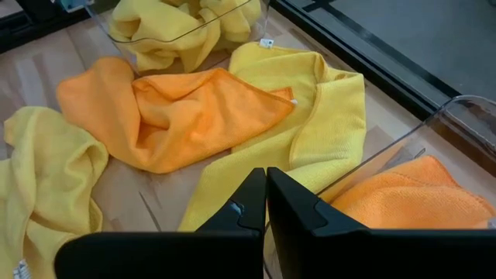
estimated depth of the yellow towel seen at (325, 125): 0.318m.
the orange towel seen at (186, 117) major axis length: 0.287m.
